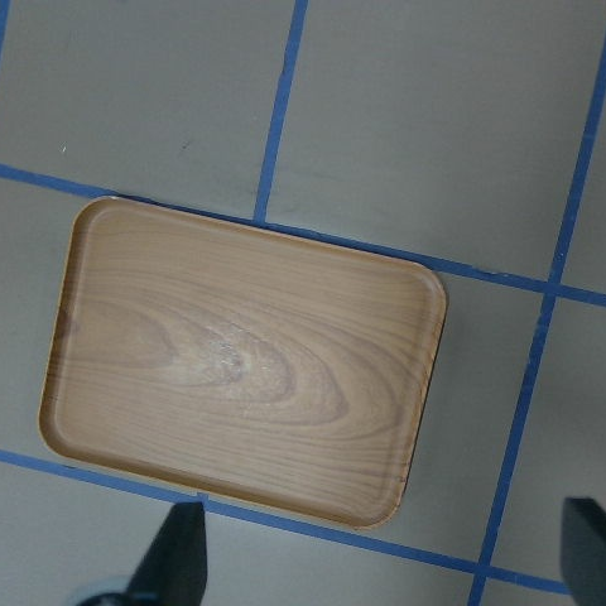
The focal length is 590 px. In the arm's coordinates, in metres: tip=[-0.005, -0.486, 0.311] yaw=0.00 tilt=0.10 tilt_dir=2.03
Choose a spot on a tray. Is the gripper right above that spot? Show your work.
Tray: at (234, 360)
Going straight down, the gripper lands at: (370, 365)
Gap right in the picture ≈ -0.114 m
Gap up in the picture ≈ 0.006 m
Picture right, in the arm's axes = (cos(yaw), sin(yaw)) = (cos(0.00), sin(0.00)) = (1.000, 0.000)
Picture up, in the arm's axes = (-sin(yaw), cos(yaw)) = (0.000, 1.000)
Move = gap right × picture right + gap up × picture up = -0.114 × (1.000, 0.000) + 0.006 × (0.000, 1.000) = (-0.114, 0.006) m
New position = tip + move = (-0.005, -0.486) + (-0.114, 0.006) = (-0.119, -0.480) m
Length of the move = √((-0.114)² + 0.006²) = 0.114 m
Lined up (within 0.02 m)? 0.114 ≥ 0.02, so no
